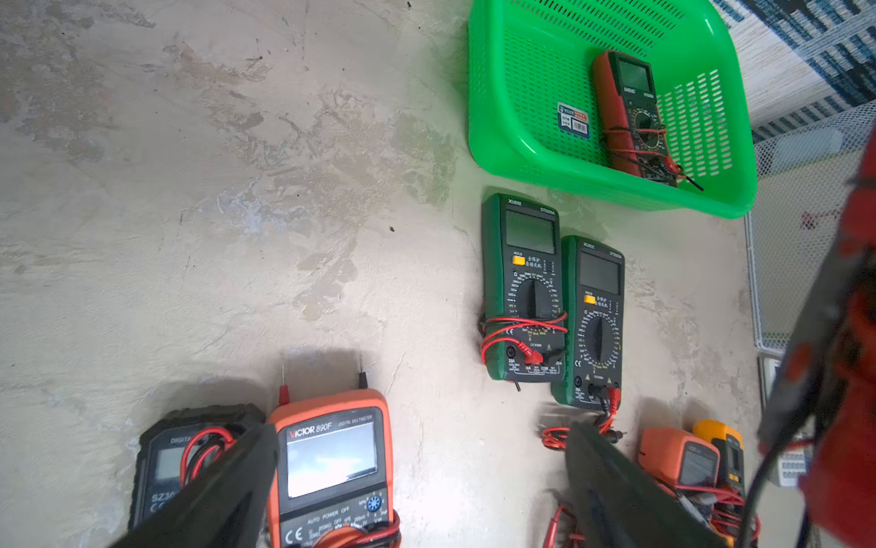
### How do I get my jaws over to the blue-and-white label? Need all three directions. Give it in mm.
right: 186, then up: 67, then forward: 361

